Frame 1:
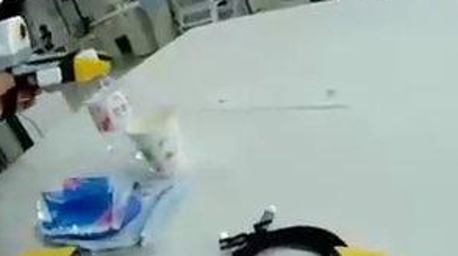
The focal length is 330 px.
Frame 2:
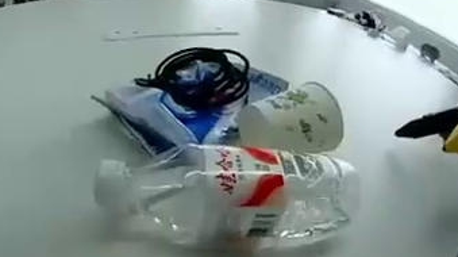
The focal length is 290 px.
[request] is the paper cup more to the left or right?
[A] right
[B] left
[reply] A
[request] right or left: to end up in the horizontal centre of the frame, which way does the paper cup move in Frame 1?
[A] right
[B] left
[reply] A
